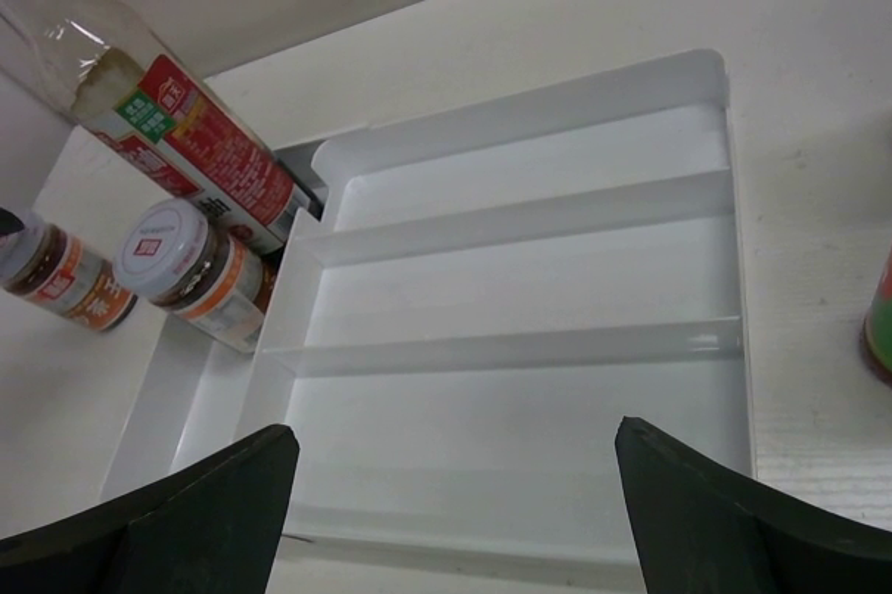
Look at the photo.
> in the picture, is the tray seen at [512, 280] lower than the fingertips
no
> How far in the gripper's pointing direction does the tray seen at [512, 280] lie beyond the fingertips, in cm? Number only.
16.7
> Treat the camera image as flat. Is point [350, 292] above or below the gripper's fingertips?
above
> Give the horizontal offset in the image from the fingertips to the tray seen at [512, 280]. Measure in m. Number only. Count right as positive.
0.028
